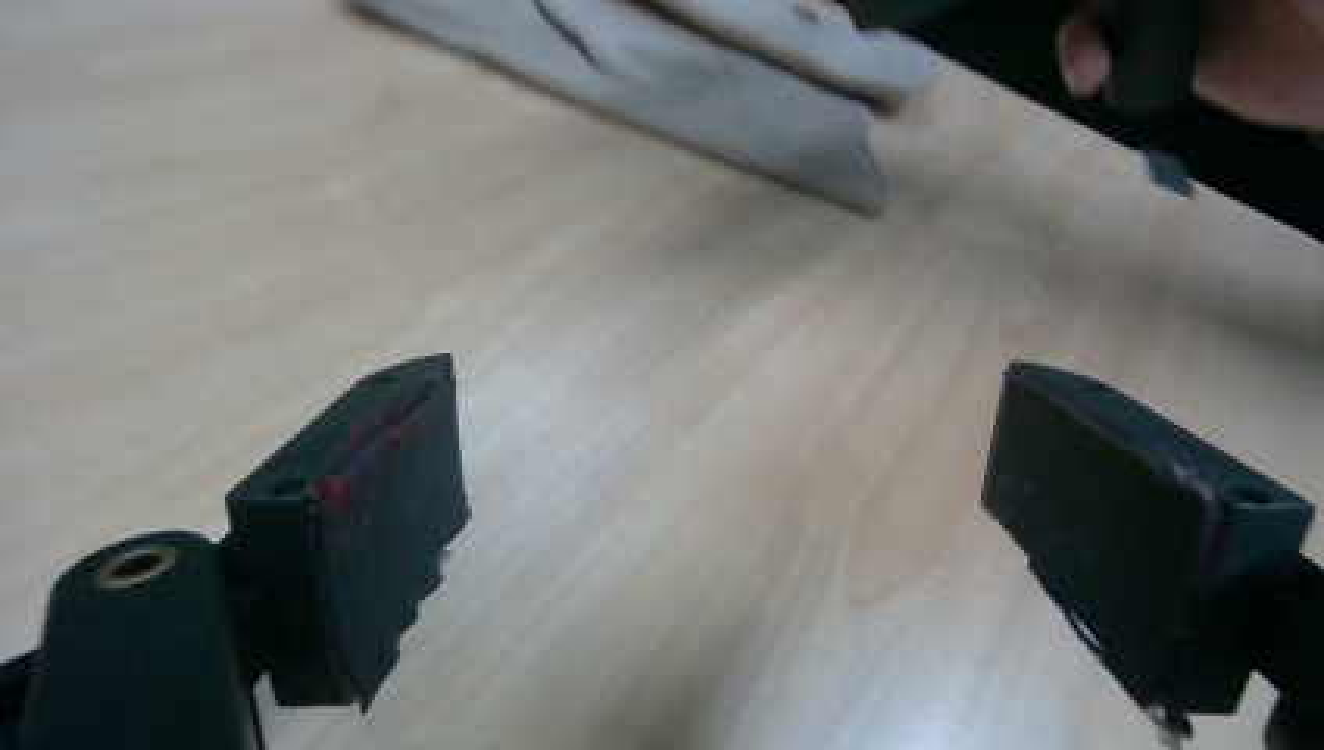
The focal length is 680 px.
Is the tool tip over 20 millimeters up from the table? yes
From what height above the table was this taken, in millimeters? 133
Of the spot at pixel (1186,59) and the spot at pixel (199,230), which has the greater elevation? spot at pixel (1186,59)
